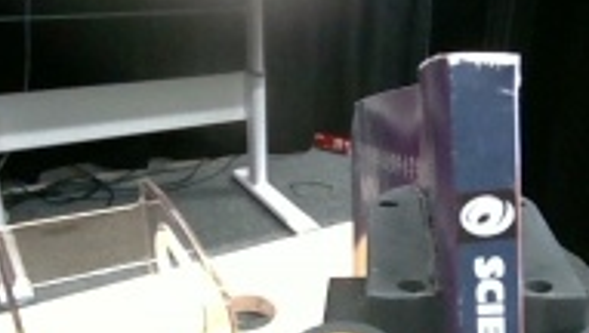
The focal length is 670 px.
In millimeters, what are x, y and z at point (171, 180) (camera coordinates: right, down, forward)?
(-391, 49, 2244)

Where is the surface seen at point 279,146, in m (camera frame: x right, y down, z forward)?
(-0.047, -0.069, 2.452)

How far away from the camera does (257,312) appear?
1.706 ft

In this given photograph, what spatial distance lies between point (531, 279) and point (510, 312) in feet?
0.036

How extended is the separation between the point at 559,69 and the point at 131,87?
1143 mm

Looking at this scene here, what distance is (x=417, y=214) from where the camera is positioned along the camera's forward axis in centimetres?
10.4

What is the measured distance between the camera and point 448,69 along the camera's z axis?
2.75 inches

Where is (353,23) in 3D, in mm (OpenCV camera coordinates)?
(216, -509, 2414)

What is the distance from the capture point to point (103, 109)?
192.3 centimetres

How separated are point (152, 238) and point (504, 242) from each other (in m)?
0.342

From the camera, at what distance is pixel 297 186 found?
2231 millimetres

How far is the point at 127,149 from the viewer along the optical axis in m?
2.292

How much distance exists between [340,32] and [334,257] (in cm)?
191.1

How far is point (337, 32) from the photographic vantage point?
241.1 cm

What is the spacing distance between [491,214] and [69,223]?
35.2 cm

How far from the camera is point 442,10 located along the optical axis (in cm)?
142.5

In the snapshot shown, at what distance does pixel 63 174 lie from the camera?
223.7cm
